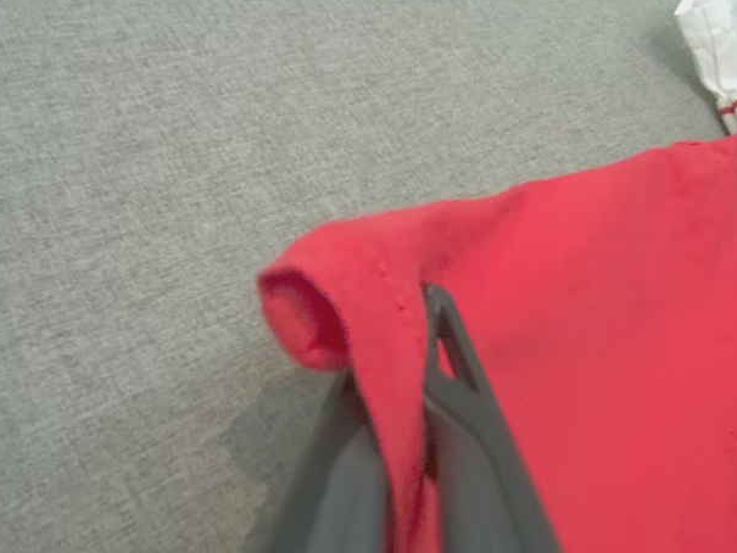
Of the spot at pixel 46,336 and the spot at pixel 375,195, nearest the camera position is the spot at pixel 46,336.
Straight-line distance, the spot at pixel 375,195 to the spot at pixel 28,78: 97 millimeters.
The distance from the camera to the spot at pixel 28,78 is 156 millimeters.
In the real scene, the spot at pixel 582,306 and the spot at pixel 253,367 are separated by 100 millimeters, point to point.
